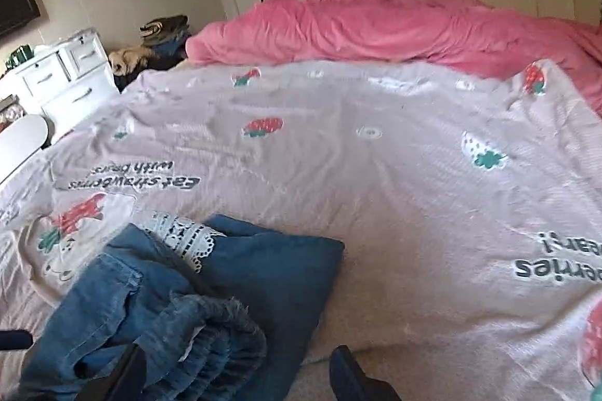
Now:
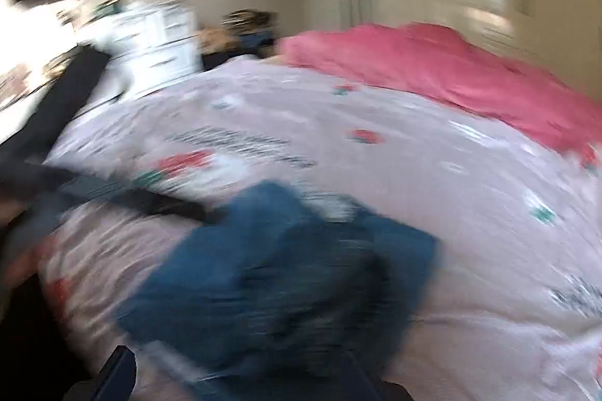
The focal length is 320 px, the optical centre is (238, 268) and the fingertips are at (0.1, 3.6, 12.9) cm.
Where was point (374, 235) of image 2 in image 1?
[248, 262]
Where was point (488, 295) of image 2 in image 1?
[419, 297]
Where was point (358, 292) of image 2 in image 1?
[199, 361]
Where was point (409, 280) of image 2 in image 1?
[296, 313]
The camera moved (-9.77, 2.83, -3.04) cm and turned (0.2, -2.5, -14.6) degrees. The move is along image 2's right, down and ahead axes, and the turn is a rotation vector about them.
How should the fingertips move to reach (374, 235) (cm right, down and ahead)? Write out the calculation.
Match in image 1: (248, 262)
Lens distortion: too large to triangulate
Estimated depth ≈ 25.4 cm
Right of the camera ≈ 11.6 cm
Down from the camera ≈ -2.9 cm
Offset = (right, down, depth) − fingertips = (11.6, -2.9, 25.4) − (0.1, 3.6, 12.9) = (11.5, -6.5, 12.5) cm
Between the fingers? no
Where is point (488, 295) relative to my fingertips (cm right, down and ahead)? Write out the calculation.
Match in image 1: (419, 297)
Lens distortion: too large to triangulate
Estimated depth ≈ 22.0 cm
Right of the camera ≈ 22.4 cm
Down from the camera ≈ 2.4 cm
Offset = (right, down, depth) − fingertips = (22.4, 2.4, 22.0) − (0.1, 3.6, 12.9) = (22.3, -1.2, 9.1) cm
Between the fingers? no
